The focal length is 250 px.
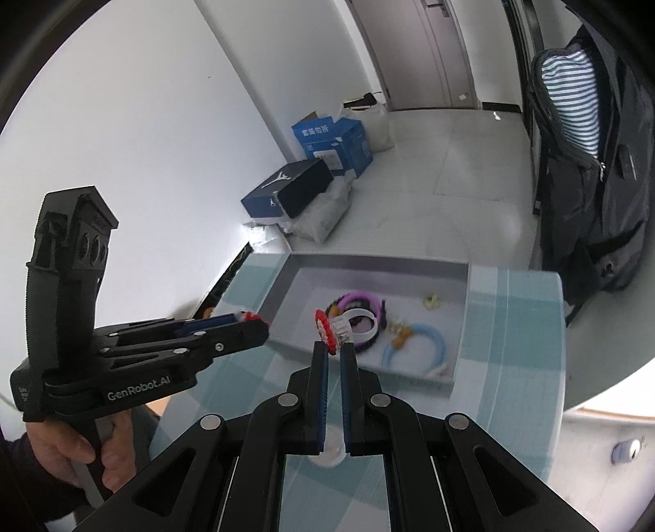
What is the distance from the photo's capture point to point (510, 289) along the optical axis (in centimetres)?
21.2

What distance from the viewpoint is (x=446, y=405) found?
0.589 feet

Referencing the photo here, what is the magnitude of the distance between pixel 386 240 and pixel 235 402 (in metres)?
0.808

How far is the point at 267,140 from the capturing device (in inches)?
43.06

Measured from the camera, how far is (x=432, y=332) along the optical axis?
216 mm

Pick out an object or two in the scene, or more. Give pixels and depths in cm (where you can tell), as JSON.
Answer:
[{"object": "grey tray", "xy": [381, 264], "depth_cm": 22.9}, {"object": "purple bracelet", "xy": [360, 295]}, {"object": "light blue bracelet", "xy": [418, 344]}, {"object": "small pale charm", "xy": [431, 302], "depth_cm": 23.5}]

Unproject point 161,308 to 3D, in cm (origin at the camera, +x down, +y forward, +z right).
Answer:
(10.2, 86.6, -72.2)

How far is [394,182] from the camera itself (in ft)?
3.790

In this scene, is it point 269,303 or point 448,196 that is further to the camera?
point 448,196

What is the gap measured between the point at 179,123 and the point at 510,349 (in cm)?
118.5

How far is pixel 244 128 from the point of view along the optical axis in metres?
0.970

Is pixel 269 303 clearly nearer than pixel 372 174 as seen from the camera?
Yes

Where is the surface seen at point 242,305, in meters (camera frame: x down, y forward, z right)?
(0.030, 0.344, -0.131)

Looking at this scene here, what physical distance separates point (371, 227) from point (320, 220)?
21.1cm

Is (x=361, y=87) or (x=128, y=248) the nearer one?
(x=128, y=248)

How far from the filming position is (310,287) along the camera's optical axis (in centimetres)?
30.1

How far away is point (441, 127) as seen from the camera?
4.683ft

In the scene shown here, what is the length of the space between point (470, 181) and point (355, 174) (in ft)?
1.992
